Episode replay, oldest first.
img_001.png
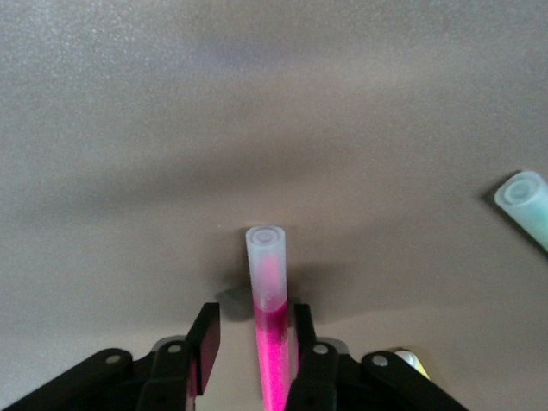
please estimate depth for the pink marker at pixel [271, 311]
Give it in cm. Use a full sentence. The distance from the camera to the pink marker at pixel [271, 311] is 14.9 centimeters.
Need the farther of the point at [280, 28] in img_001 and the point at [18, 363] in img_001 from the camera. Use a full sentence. Of the point at [280, 28] in img_001 and the point at [18, 363] in img_001, the more distant from the viewpoint is the point at [18, 363] in img_001.
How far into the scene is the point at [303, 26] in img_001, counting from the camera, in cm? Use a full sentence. The point at [303, 26] in img_001 lies at roughly 10.1 centimeters from the camera.
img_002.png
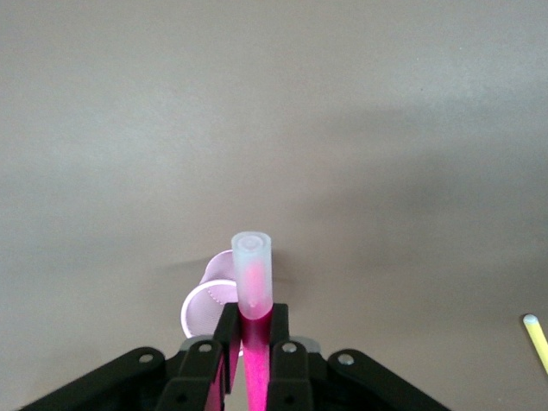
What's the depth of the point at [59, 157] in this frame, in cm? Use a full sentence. Measured from the camera, the point at [59, 157] is 40.9 centimeters away.
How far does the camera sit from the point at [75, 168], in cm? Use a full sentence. The camera's distance to the point at [75, 168] comes out to 41.2 centimeters.
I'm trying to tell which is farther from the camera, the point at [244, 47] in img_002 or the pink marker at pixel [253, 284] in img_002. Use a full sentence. Between the point at [244, 47] in img_002 and the pink marker at pixel [253, 284] in img_002, the object deeper in the scene is the point at [244, 47] in img_002.
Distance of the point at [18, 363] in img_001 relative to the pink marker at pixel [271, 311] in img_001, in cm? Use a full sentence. Between the pink marker at pixel [271, 311] in img_001 and the point at [18, 363] in img_001, the distance is 16.8 centimeters.
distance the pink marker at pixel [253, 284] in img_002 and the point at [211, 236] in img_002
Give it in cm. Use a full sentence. The segment joining the pink marker at pixel [253, 284] in img_002 and the point at [211, 236] in img_002 has a length of 29.9 centimeters.
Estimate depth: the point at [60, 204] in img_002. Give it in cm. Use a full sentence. The camera's distance to the point at [60, 204] in img_002 comes out to 42.2 centimeters.
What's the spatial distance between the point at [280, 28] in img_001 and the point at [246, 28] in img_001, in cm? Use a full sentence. The distance from the point at [280, 28] in img_001 to the point at [246, 28] in img_001 is 1.1 centimeters.
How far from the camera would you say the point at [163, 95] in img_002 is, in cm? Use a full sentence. The camera's distance to the point at [163, 95] in img_002 comes out to 39.0 centimeters.
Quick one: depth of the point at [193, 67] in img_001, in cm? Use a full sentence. The camera's distance to the point at [193, 67] in img_001 comes out to 10.9 centimeters.
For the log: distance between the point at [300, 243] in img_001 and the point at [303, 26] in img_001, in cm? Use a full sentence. A straight line from the point at [300, 243] in img_001 to the point at [303, 26] in img_001 would be 8.2 centimeters long.
